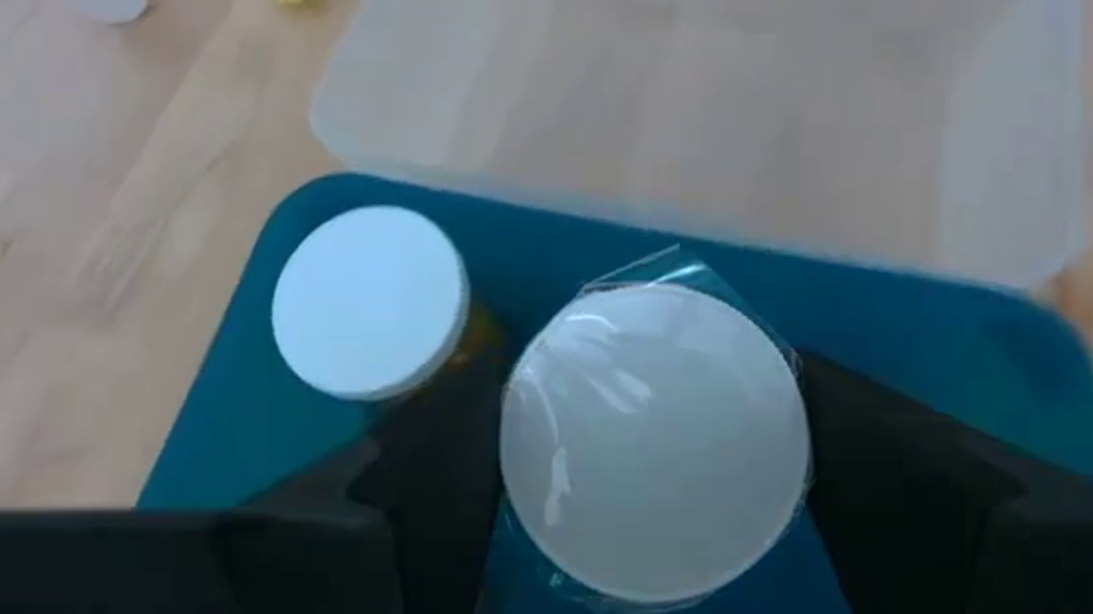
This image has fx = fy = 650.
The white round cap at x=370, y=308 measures 2 inches across.
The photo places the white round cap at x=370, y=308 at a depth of 6 inches.
